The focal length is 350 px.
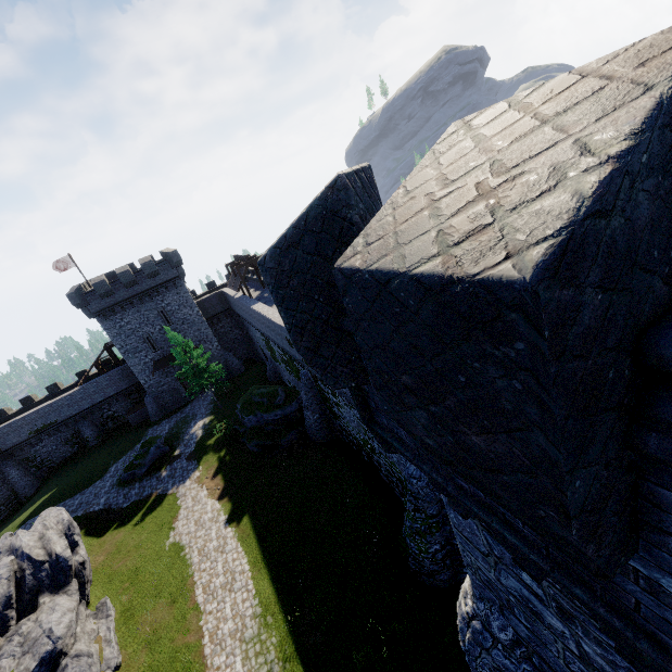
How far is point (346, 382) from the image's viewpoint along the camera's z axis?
4239 millimetres

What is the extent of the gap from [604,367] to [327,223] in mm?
2619

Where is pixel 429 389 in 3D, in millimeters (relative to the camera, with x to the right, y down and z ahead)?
(491, 280, 1835)

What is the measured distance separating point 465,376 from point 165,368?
4575 cm

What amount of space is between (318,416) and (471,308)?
2619cm

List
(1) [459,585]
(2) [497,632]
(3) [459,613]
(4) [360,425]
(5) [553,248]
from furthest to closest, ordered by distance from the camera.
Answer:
1. (4) [360,425]
2. (1) [459,585]
3. (3) [459,613]
4. (2) [497,632]
5. (5) [553,248]

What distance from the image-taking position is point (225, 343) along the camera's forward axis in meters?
47.4

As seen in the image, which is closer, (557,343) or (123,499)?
(557,343)

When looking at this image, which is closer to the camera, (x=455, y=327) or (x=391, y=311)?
(x=455, y=327)

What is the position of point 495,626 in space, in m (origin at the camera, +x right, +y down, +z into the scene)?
(2.64, 4.82, 5.78)

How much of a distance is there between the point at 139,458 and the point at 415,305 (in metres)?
37.7

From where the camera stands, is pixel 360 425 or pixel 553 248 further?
pixel 360 425

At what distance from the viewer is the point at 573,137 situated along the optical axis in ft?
4.36

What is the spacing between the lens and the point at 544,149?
1.41m

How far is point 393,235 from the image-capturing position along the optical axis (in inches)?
73.4

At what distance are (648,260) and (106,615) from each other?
88.6 ft

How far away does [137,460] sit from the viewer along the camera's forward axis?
32.1m

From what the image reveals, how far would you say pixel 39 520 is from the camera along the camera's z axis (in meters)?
20.8

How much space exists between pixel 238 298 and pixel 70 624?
26820 millimetres

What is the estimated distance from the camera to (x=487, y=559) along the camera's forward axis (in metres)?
5.06

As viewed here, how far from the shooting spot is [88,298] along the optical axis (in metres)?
36.5

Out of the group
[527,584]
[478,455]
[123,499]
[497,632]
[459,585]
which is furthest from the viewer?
[123,499]

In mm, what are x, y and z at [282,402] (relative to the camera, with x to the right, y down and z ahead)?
(-4573, 5667, 29675)
